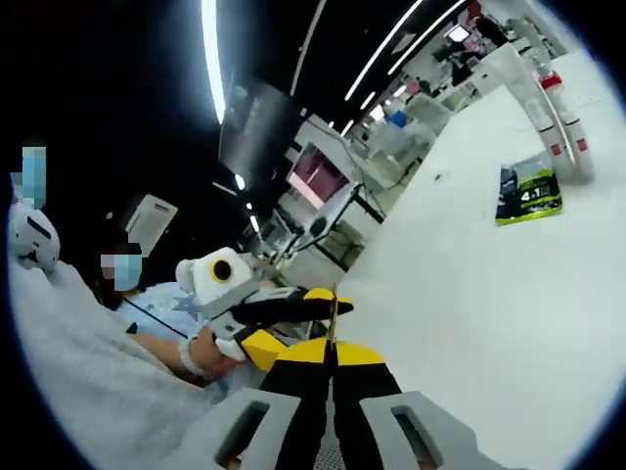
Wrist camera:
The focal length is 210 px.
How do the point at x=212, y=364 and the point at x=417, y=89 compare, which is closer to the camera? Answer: the point at x=212, y=364
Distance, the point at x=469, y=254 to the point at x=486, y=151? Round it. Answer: around 0.32 meters
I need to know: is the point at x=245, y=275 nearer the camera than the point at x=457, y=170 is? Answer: yes
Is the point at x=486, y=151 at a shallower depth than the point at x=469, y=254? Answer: no
